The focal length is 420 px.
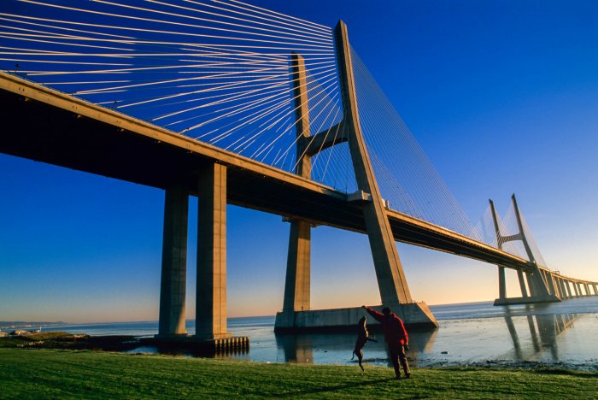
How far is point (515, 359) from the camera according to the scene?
1577 centimetres

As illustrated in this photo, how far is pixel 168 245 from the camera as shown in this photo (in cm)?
3166

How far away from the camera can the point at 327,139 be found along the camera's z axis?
44531 millimetres

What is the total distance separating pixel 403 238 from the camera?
59094 mm

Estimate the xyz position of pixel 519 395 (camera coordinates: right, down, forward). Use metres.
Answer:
(3.60, 3.18, 6.82)

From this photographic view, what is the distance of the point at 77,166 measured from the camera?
30.1 m

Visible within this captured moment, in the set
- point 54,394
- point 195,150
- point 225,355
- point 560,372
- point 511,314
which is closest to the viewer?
point 54,394

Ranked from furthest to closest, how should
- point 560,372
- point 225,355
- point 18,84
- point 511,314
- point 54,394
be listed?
point 511,314
point 225,355
point 18,84
point 560,372
point 54,394

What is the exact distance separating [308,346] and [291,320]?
58.1 ft

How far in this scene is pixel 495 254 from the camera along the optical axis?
74625 millimetres

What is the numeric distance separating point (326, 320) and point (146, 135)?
1044 inches

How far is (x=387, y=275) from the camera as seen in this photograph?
39.3 metres

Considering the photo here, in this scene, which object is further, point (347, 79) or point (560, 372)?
point (347, 79)

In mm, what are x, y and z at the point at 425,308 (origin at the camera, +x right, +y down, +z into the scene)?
(11460, 9762, 37812)

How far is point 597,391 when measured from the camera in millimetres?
6992

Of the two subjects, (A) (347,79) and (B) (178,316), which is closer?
(B) (178,316)

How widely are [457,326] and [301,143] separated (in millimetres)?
26118

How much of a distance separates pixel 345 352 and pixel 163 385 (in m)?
15.4

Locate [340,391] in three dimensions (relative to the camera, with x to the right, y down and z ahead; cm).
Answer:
(75, 345, 756)

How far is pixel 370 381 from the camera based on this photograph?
8.48 meters

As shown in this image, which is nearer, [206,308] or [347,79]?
[206,308]

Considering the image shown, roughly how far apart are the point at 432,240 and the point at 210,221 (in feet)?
135

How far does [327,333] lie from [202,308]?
1838 cm
